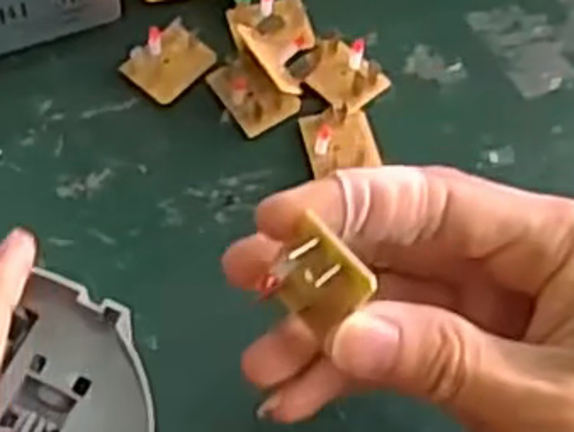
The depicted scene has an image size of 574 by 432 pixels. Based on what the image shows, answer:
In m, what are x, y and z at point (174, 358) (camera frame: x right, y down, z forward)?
(-0.037, 0.046, 0.329)

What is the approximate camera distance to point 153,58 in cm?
37.8

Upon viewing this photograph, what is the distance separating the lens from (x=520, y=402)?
0.247 meters

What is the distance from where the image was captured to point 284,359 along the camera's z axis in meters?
0.258

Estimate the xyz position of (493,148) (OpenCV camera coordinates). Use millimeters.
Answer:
(75, -25, 381)

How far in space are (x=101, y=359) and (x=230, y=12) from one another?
0.150 metres

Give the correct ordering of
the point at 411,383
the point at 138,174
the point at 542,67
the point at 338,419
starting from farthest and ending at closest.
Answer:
the point at 542,67 > the point at 138,174 > the point at 338,419 > the point at 411,383

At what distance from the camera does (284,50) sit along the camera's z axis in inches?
14.86

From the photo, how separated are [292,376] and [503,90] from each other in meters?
0.180

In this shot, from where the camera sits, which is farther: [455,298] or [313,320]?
[455,298]

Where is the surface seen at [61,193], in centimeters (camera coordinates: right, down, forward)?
(-7.9, -0.8, 35.4)

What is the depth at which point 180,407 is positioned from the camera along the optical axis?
1.061 feet

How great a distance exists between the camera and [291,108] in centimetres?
37.3

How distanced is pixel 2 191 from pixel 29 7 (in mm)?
67

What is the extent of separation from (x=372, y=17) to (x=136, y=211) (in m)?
0.126

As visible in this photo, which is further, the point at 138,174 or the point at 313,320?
the point at 138,174

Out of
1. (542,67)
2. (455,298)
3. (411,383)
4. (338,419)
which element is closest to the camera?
(411,383)

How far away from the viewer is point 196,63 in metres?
0.380

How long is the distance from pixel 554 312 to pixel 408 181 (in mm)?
49

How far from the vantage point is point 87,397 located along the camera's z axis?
30.7cm

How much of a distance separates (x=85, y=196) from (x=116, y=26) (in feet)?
0.240

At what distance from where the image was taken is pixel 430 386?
25.0 cm

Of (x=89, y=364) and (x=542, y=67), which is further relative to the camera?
(x=542, y=67)
